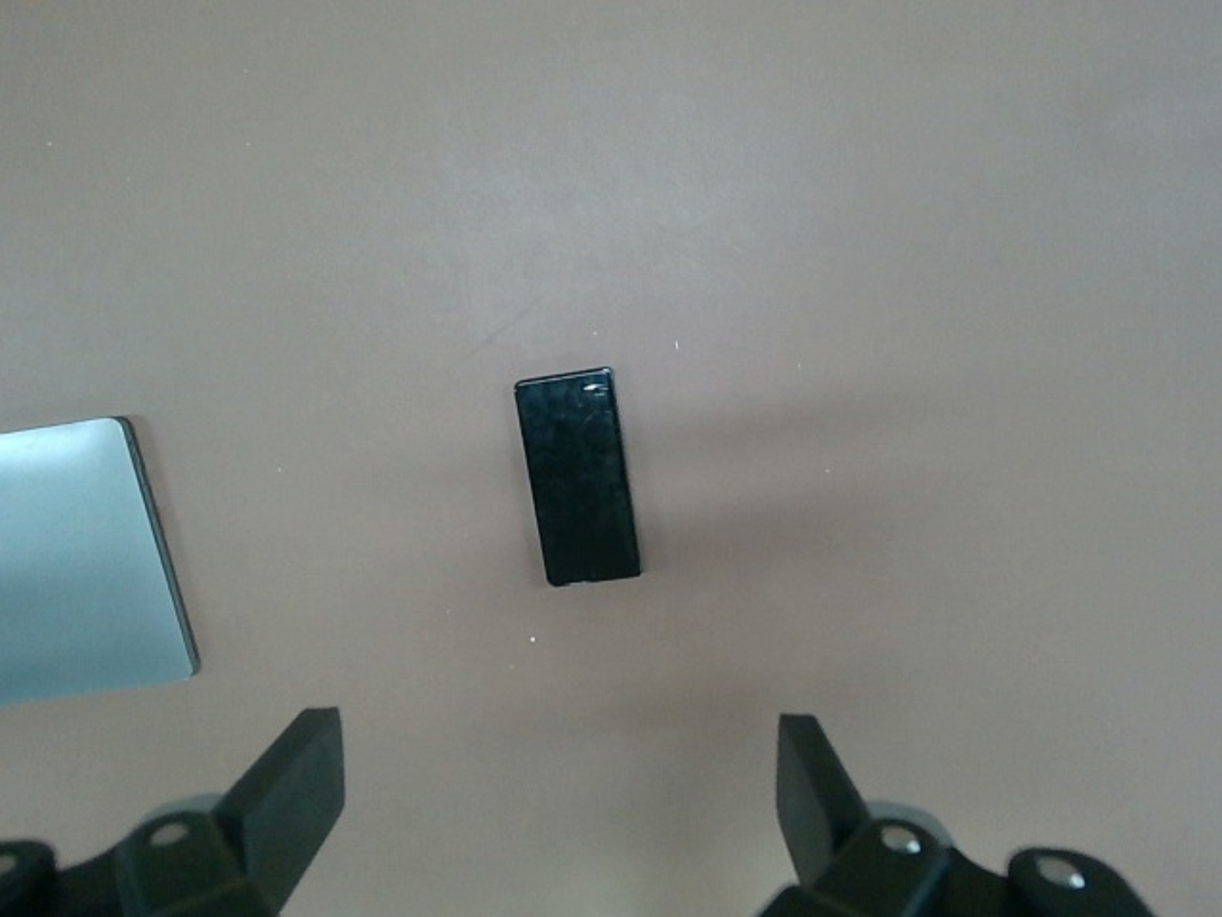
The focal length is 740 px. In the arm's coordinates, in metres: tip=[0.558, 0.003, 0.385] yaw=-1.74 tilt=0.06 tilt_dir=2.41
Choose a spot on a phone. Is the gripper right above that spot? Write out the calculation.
Phone: at (566, 411)
Spot straight below the gripper: (612, 456)
Offset right in the picture ≈ -0.033 m
Offset up in the picture ≈ 0.033 m
Picture right, in the arm's axes = (cos(yaw), sin(yaw)) = (cos(-1.74), sin(-1.74)) = (-0.168, -0.986)
Picture up, in the arm's axes = (-sin(yaw), cos(yaw)) = (0.986, -0.168)
Move = offset right · picture right + offset up · picture up = -0.033 · (-0.168, -0.986) + 0.033 · (0.986, -0.168) = (0.038, 0.027) m
New position = tip + move = (0.558, 0.003) + (0.038, 0.027) = (0.596, 0.030) m
Distance to move = √(0.038² + 0.027²) = 0.047 m
Lined up (within 0.02 m)? 0.047 ≥ 0.02, so no
